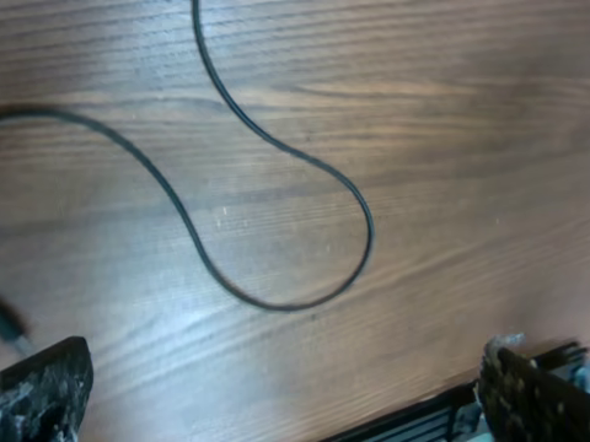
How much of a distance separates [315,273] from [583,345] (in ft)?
1.642

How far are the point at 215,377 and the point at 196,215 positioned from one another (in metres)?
0.151

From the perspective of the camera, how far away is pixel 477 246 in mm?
411

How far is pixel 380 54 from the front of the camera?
0.289 meters

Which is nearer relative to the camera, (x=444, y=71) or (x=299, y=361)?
(x=444, y=71)

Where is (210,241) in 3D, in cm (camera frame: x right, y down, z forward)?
(-6.1, 1.5, 29.1)

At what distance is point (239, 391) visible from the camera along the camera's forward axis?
0.357 metres

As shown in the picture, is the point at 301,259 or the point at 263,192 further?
the point at 301,259

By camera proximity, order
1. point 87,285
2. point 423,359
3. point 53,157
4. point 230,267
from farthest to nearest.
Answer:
1. point 423,359
2. point 230,267
3. point 87,285
4. point 53,157

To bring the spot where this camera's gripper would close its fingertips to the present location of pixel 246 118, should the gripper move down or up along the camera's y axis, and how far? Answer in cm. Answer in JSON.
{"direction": "up", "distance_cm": 10.3}

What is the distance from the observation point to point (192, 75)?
24.5 centimetres

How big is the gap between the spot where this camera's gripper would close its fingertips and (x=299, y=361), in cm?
29.4

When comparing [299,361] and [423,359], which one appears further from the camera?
[423,359]

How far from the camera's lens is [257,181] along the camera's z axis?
288 mm

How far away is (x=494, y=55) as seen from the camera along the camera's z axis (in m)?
0.330

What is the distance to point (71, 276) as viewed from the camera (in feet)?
0.856

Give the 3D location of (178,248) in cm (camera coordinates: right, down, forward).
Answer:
(-8.3, 2.0, 28.3)

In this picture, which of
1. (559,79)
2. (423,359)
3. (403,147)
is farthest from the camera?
(423,359)

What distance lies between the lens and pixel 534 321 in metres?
0.511

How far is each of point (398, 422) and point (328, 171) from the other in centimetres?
32.5

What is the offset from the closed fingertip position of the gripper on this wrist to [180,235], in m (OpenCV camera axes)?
(-0.079, -0.024, 0.185)

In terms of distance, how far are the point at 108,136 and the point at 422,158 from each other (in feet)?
0.795

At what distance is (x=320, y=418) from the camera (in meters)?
0.416

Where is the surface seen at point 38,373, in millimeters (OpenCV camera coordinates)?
(-49, 29, 75)

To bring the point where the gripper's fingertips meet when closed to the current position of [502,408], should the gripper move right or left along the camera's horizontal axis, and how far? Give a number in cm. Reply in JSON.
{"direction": "right", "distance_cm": 4.6}

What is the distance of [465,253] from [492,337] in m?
0.149

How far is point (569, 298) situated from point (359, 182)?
39.5cm
